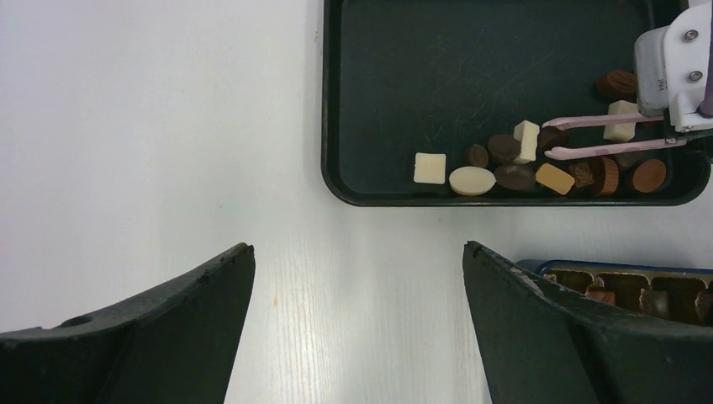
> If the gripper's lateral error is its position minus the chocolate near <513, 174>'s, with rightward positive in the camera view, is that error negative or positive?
negative
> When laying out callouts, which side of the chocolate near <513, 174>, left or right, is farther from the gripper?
right
